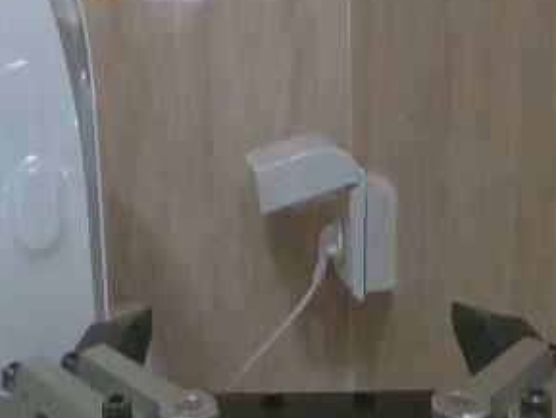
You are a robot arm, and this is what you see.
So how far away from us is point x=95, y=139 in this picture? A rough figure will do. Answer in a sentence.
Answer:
Along the camera's viewing axis, point x=95, y=139 is 38 cm out.
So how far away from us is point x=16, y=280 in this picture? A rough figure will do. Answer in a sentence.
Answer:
Along the camera's viewing axis, point x=16, y=280 is 36 cm out.
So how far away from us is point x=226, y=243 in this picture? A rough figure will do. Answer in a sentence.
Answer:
Along the camera's viewing axis, point x=226, y=243 is 73 cm out.
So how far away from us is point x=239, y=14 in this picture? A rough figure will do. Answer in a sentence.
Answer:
Along the camera's viewing axis, point x=239, y=14 is 71 cm out.
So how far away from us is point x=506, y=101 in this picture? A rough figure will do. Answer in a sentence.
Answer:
Along the camera's viewing axis, point x=506, y=101 is 47 cm out.
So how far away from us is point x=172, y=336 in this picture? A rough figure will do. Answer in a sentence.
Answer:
Along the camera's viewing axis, point x=172, y=336 is 73 cm out.
